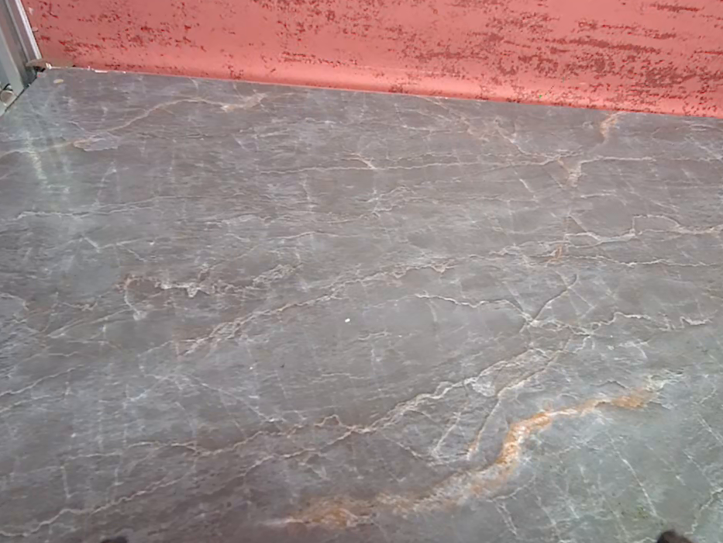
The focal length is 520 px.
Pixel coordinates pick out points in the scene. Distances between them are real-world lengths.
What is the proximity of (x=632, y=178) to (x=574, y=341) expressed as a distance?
0.503 ft

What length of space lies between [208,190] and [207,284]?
72 mm

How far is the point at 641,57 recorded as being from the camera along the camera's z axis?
409mm

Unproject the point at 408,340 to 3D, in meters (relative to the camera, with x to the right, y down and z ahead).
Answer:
(0.023, 0.030, 0.245)

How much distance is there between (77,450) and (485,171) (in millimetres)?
264

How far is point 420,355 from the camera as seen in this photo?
0.240 metres

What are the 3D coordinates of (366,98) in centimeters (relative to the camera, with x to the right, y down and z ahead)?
(0.5, -12.2, 39.5)

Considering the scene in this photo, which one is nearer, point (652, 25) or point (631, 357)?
point (631, 357)

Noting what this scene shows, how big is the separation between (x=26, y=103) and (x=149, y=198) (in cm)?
14.0

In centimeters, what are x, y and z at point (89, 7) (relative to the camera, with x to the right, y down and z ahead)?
(-20.8, -18.9, 41.1)

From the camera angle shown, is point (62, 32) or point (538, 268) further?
point (62, 32)

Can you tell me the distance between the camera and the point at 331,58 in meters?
0.427

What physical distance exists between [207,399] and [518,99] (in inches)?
13.58

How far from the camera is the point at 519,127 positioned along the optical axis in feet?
1.245

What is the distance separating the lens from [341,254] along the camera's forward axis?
0.282 metres

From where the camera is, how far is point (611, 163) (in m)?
0.353

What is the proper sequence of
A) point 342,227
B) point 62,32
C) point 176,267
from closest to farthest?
point 176,267, point 342,227, point 62,32

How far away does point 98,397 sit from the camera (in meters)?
0.220

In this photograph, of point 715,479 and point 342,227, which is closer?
point 715,479

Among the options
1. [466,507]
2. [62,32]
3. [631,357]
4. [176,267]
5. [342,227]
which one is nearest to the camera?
[466,507]

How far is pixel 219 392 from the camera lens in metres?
0.223

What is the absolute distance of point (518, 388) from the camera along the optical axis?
0.230 m

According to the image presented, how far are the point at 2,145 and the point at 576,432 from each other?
35.9 cm
